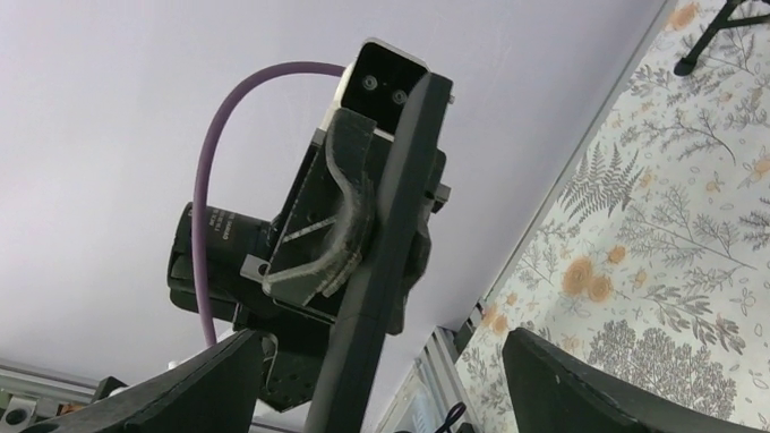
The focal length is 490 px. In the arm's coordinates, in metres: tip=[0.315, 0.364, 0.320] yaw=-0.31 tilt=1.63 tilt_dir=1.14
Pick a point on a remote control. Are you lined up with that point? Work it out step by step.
Remote control: pixel (364, 305)
Going straight down, the gripper lands at: (382, 337)
Offset right in the image ≈ 0.011 m, ignoring height (the point only appears left of the landing spot because of the viewpoint)
Offset up in the image ≈ -0.001 m
Image right, in the arm's axes = (cos(yaw), sin(yaw)) = (cos(-0.31), sin(-0.31)) = (0.952, -0.305)
Image up, in the arm's axes = (-sin(yaw), cos(yaw)) = (0.305, 0.952)
Move = offset right × image right + offset up × image up = 0.011 × (0.952, -0.305) + (-0.001) × (0.305, 0.952) = (0.010, -0.004) m
New position = tip + move = (0.315, 0.364) + (0.010, -0.004) = (0.325, 0.360) m
Distance to move = √(0.010² + (-0.004)²) = 0.011 m
Lined up (within 0.02 m)? 0.011 < 0.02, so yes
